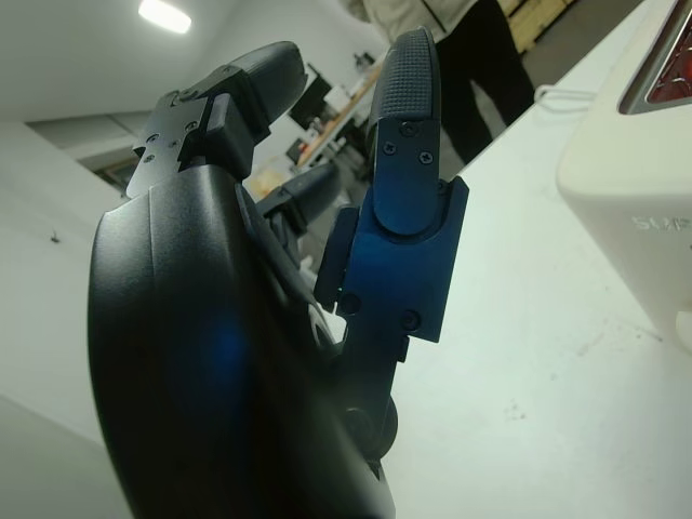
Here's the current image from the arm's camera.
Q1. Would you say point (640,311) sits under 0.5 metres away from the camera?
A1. yes

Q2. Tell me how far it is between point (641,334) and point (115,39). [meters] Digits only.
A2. 4.47

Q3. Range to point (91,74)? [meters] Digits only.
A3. 3.33

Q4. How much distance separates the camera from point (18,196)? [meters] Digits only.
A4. 2.72

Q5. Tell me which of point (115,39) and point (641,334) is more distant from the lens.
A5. point (115,39)

